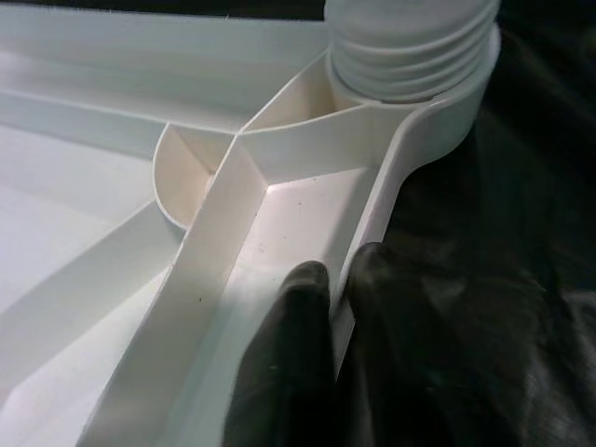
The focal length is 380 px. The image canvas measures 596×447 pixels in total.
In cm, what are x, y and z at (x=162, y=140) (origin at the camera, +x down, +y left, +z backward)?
(-3.6, 6.1, -16.4)

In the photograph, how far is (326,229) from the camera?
134mm

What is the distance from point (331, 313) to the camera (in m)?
0.085

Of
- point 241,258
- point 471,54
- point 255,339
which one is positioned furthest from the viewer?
point 241,258

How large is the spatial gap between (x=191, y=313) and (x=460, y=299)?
0.298ft

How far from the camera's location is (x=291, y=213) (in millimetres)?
148

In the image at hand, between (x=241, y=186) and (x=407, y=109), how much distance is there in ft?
0.224

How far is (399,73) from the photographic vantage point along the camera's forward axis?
0.104 m

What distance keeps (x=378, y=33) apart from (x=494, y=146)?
0.186ft

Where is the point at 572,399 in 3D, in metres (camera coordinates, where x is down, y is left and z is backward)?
(0.042, -0.065, -0.090)

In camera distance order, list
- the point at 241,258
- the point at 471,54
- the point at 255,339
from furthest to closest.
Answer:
1. the point at 241,258
2. the point at 471,54
3. the point at 255,339

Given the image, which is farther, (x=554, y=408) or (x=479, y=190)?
(x=479, y=190)

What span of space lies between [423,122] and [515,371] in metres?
0.072

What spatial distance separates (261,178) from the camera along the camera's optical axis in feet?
0.512

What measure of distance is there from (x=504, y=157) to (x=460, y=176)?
0.61 inches

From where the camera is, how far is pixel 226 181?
14.2cm

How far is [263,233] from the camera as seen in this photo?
147mm

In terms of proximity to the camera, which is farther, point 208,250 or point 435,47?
point 208,250

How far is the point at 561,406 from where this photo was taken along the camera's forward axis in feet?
0.293

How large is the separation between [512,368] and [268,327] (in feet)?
0.224

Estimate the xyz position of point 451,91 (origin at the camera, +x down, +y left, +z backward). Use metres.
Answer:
(-0.038, -0.043, -0.107)

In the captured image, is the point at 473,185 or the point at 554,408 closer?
the point at 554,408

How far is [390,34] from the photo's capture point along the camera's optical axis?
9.8cm
